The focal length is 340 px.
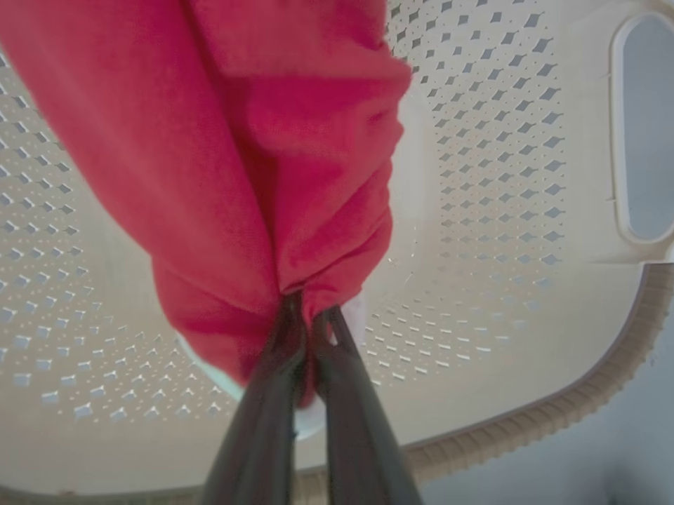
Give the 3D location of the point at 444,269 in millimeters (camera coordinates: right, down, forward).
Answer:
(62, 10, 203)

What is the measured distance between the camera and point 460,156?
0.648 ft

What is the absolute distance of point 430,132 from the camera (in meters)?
0.210

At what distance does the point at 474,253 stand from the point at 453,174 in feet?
0.154

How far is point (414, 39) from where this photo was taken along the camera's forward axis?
0.202 m

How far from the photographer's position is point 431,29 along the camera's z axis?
0.193 metres

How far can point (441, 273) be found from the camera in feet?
0.666

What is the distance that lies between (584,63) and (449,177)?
3.01 inches

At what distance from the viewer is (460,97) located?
192mm

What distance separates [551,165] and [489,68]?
2.29 inches

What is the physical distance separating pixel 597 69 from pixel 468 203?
77mm

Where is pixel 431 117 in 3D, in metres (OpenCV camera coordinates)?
(0.055, -0.079, 0.207)

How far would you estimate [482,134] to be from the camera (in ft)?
0.612

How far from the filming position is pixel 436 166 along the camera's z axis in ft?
0.689

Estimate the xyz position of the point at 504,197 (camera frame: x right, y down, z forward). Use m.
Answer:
(0.085, -0.028, 0.182)

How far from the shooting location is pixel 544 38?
157 millimetres

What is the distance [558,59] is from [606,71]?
0.021 meters

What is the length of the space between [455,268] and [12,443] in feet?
0.695
